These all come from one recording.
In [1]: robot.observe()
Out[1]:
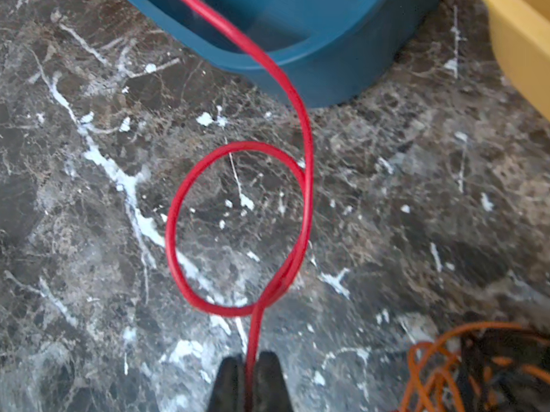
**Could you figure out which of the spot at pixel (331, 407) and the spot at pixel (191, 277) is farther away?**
spot at pixel (191, 277)

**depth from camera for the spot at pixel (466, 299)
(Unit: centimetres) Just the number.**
15.5

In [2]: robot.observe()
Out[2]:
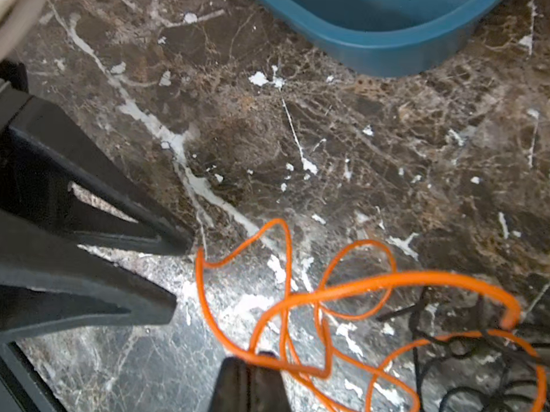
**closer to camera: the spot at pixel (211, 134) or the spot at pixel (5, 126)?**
spot at pixel (5, 126)

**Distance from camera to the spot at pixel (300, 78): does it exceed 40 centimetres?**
no

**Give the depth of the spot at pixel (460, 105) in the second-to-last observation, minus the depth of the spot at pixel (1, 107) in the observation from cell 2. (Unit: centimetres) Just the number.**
3.2

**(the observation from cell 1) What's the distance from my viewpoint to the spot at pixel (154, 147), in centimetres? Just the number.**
23.2

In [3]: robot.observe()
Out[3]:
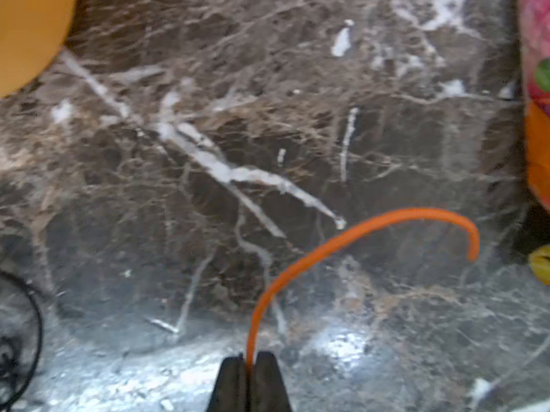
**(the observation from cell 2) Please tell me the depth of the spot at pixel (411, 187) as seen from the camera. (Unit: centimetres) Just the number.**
18.9

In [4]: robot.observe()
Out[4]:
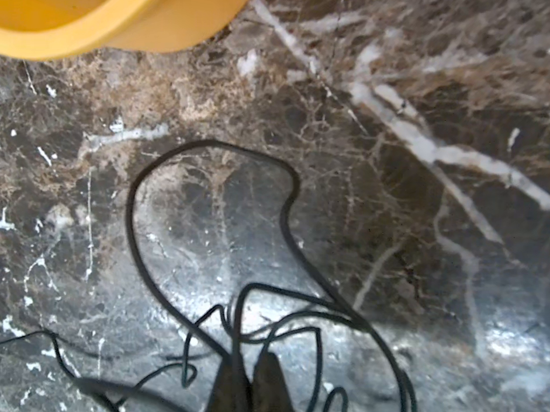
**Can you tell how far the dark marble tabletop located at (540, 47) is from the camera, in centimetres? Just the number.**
11.2

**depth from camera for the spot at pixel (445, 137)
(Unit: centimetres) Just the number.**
12.3

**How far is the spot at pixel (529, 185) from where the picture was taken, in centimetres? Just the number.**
12.0

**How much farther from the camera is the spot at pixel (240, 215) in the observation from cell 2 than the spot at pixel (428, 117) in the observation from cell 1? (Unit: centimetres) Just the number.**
4.4

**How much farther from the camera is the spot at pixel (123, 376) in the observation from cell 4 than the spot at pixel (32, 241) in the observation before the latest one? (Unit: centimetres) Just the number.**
3.0

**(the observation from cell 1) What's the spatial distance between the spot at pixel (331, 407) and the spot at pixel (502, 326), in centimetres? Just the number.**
7.0

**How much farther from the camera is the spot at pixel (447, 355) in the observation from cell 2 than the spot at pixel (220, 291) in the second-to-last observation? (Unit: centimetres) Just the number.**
2.7

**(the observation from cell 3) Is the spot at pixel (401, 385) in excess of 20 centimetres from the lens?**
no

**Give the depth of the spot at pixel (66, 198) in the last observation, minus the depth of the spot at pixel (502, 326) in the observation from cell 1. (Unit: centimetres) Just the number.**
2.8

